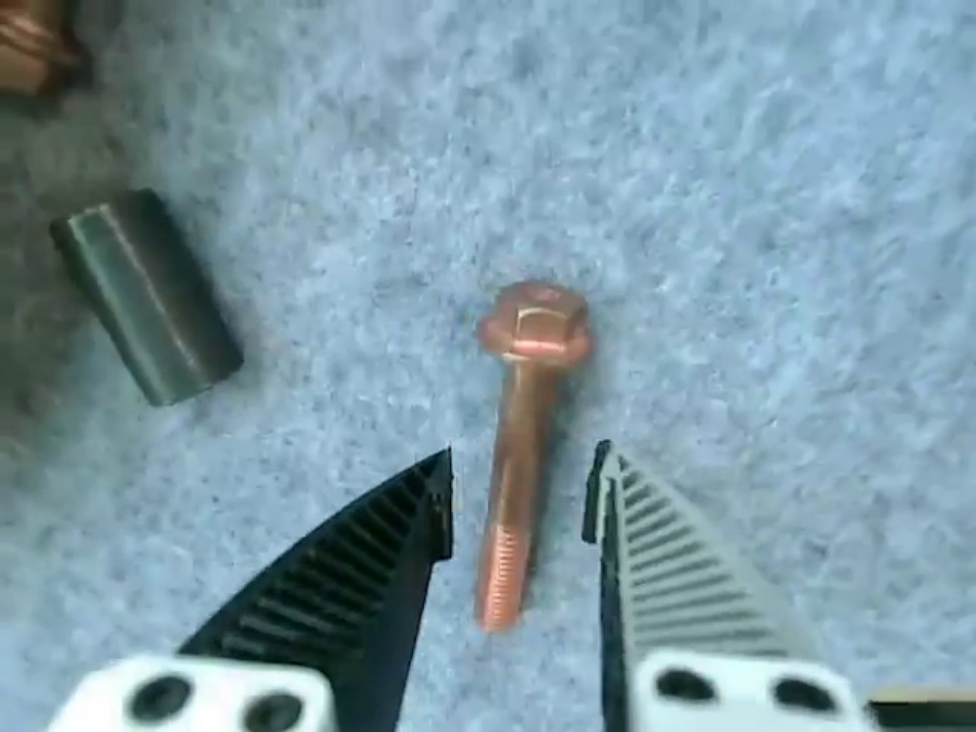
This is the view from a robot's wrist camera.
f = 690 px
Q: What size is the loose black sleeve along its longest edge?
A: 1.3 inches
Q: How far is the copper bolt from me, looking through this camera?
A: 4.9 inches
